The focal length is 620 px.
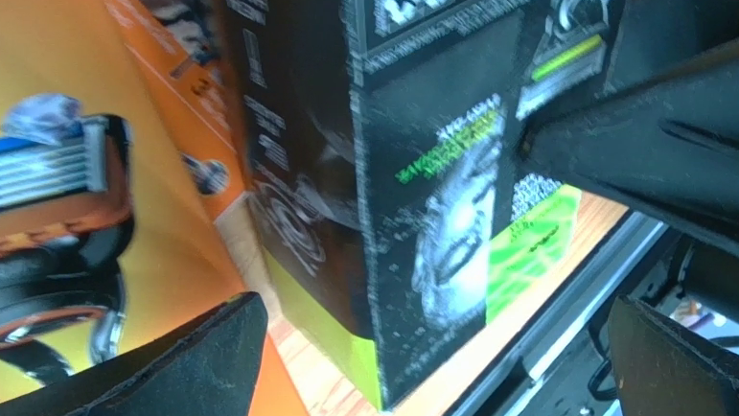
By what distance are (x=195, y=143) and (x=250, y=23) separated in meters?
0.042

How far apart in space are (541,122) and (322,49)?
0.228 feet

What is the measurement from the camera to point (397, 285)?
15.8cm

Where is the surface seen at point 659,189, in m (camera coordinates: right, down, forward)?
(0.078, -0.005, 0.159)

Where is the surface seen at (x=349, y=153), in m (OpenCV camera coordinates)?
(-0.004, -0.011, 0.129)

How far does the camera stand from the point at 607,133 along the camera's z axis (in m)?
0.154

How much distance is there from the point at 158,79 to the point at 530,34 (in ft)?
0.283

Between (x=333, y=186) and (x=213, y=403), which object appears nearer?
(x=213, y=403)

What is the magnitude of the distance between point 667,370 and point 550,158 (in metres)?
0.070

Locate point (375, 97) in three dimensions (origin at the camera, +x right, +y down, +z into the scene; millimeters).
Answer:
(1, -21, 122)

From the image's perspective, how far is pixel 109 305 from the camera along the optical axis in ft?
0.474

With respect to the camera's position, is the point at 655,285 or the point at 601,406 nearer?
the point at 655,285

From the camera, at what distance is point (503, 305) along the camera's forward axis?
0.687ft

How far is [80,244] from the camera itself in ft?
0.446

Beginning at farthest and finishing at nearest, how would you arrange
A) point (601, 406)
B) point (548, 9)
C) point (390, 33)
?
point (601, 406) > point (548, 9) > point (390, 33)

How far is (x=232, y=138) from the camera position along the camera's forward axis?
171 millimetres

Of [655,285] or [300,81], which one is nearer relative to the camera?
[300,81]

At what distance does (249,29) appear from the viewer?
13.4 centimetres

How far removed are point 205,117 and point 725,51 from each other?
12.9cm

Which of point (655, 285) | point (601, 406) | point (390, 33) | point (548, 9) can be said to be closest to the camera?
point (390, 33)

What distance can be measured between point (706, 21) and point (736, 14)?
0.011 metres

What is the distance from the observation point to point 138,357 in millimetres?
104

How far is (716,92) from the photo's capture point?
0.144 meters
